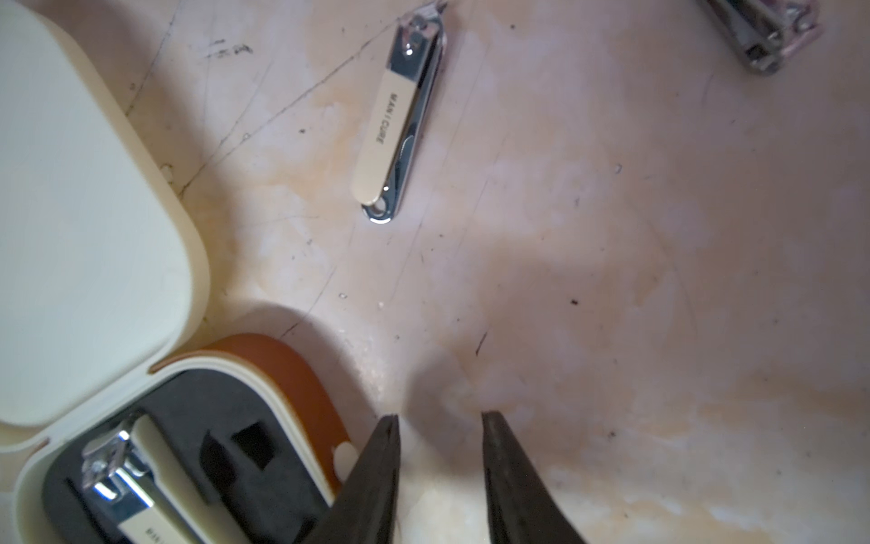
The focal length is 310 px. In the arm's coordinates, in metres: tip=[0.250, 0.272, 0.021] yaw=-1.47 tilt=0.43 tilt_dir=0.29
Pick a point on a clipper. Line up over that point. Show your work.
Clipper: at (401, 123)
Where the gripper would land: (439, 420)
Gap right in the picture ≈ -0.013 m
Gap up in the picture ≈ 0.094 m
Picture right, in the arm's axes = (cos(yaw), sin(yaw)) = (cos(-1.47), sin(-1.47)) = (0.101, -0.995)
Picture up, in the arm's axes = (-sin(yaw), cos(yaw)) = (0.995, 0.101)
Move = gap right × picture right + gap up × picture up = -0.013 × (0.101, -0.995) + 0.094 × (0.995, 0.101) = (0.092, 0.022) m
New position = tip + move = (0.250, 0.272) + (0.092, 0.022) = (0.342, 0.294) m
Distance to move = √(0.092² + 0.022²) = 0.095 m
Lined up before moving (within 0.02 m)? 0.095 ≥ 0.02, so no
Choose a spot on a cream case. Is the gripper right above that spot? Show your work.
Cream case: at (84, 211)
Where the gripper would land: (439, 420)
Gap right in the picture ≈ -0.124 m
Gap up in the picture ≈ 0.068 m
Picture right, in the arm's axes = (cos(yaw), sin(yaw)) = (cos(-1.47), sin(-1.47)) = (0.101, -0.995)
Picture up, in the arm's axes = (-sin(yaw), cos(yaw)) = (0.995, 0.101)
Move = gap right × picture right + gap up × picture up = -0.124 × (0.101, -0.995) + 0.068 × (0.995, 0.101) = (0.055, 0.130) m
New position = tip + move = (0.250, 0.272) + (0.055, 0.130) = (0.305, 0.402) m
Distance to move = √(0.055² + 0.130²) = 0.141 m
Lined up (within 0.02 m)? 0.141 ≥ 0.02, so no
